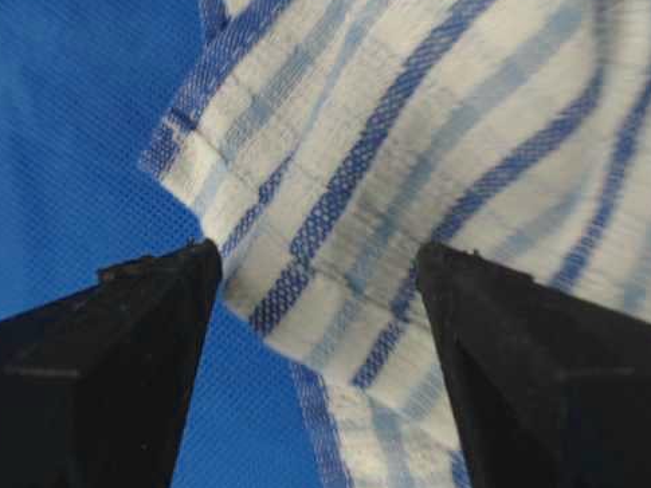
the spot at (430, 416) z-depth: 182mm
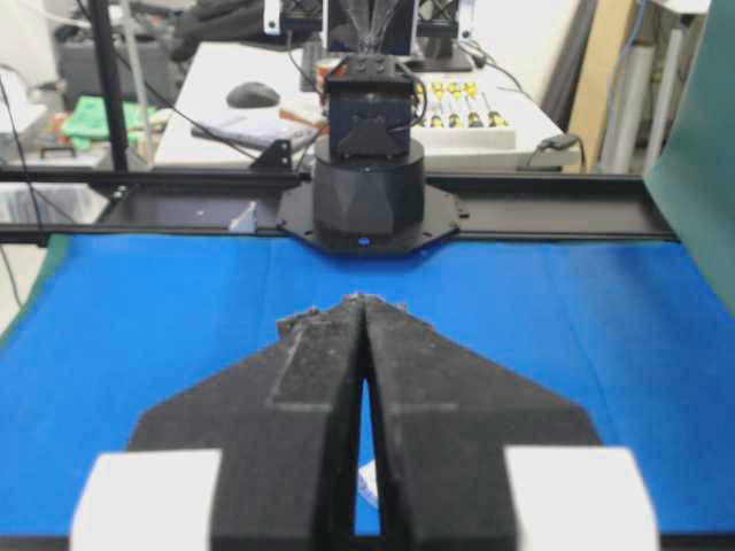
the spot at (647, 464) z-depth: 78mm
